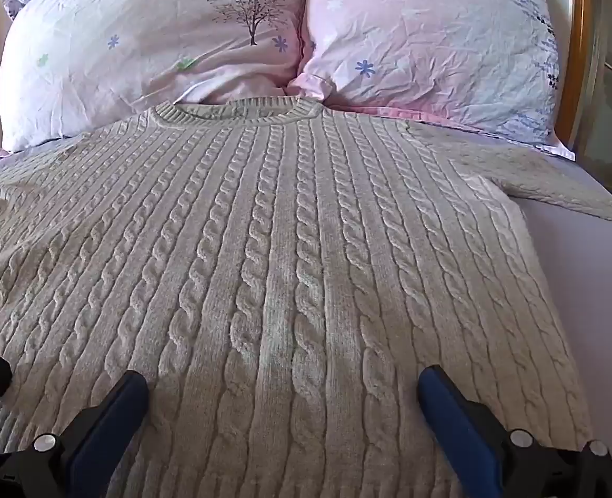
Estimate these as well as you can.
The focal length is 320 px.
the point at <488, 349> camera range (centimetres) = 13.2
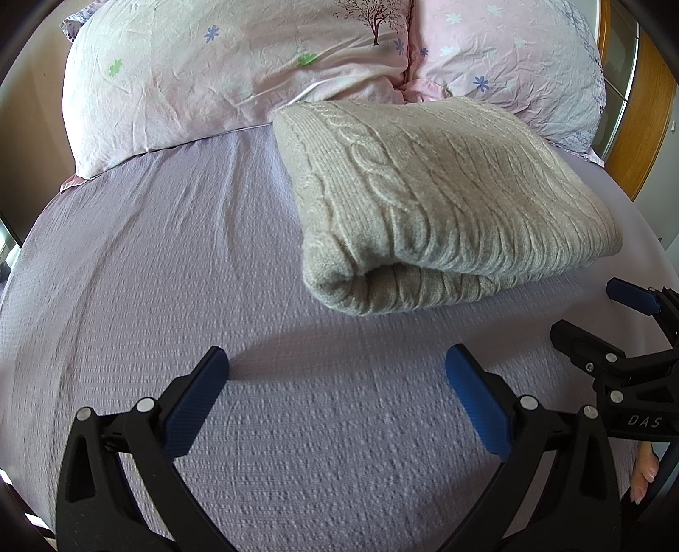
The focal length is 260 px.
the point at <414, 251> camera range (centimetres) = 8.4
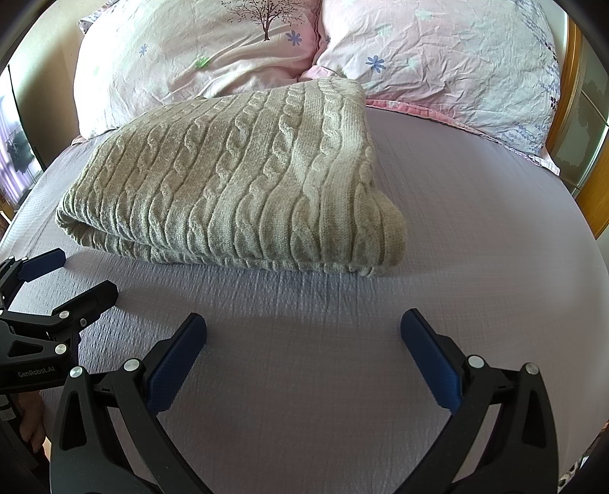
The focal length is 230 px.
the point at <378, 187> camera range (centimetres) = 17.9
